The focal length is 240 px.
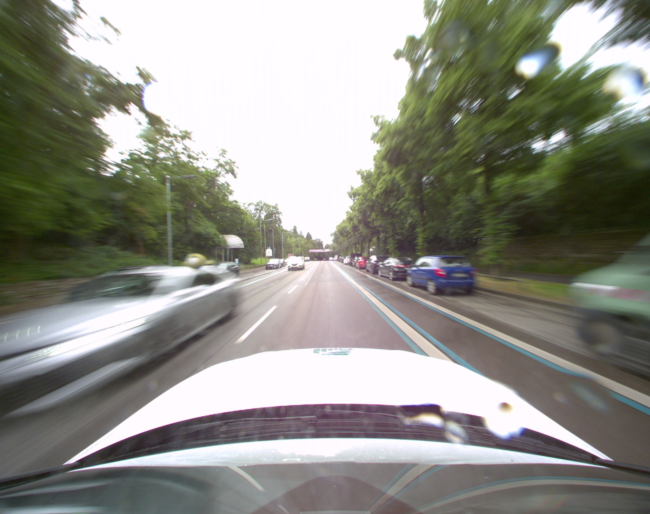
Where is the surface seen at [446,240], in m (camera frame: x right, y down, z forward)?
(12.23, -1.55, 25.37)

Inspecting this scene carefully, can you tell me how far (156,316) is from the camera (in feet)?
12.0

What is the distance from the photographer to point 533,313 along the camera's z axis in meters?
6.11

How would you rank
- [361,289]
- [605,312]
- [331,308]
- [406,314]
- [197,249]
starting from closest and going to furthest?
[605,312] → [406,314] → [331,308] → [361,289] → [197,249]

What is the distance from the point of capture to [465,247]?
78.2ft

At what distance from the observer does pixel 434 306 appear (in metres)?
7.10

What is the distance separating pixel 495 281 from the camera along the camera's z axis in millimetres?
9933

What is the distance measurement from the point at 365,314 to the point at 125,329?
4.84 meters

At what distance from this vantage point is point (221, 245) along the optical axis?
87.7 feet

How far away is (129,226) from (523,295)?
1008 inches

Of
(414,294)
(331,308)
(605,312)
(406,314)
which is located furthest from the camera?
(414,294)

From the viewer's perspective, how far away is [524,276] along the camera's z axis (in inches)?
427

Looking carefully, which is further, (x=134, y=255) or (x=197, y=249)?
(x=197, y=249)

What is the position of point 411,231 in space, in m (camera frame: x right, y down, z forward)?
(12.21, -3.47, 36.12)

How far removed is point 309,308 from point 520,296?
6621 millimetres

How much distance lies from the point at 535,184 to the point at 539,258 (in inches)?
169

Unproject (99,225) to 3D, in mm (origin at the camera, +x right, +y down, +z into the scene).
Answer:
(-16009, -2052, 16961)

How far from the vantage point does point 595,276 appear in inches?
136

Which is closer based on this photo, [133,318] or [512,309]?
[133,318]

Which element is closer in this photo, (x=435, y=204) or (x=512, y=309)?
(x=512, y=309)

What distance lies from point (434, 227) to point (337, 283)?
18070 millimetres

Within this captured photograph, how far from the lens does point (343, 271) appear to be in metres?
23.9

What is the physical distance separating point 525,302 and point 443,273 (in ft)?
8.03
